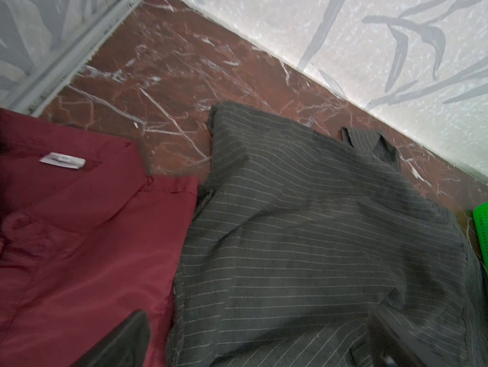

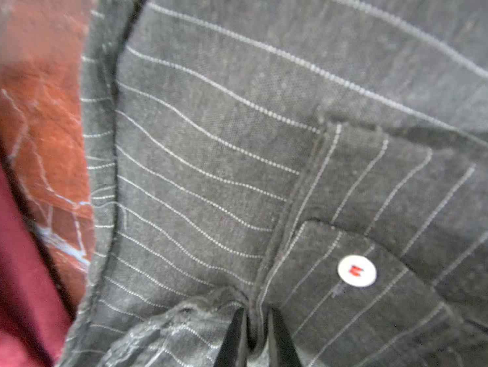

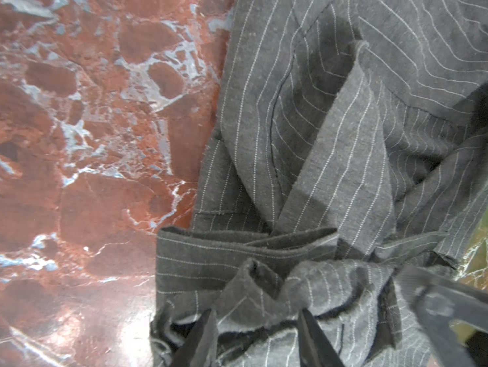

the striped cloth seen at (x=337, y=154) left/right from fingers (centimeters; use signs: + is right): +4.7
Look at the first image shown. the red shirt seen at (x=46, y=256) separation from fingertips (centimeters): 23.3
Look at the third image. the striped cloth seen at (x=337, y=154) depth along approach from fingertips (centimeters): 6.2
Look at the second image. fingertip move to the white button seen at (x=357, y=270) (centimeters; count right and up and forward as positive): (+3.4, +3.3, -0.5)
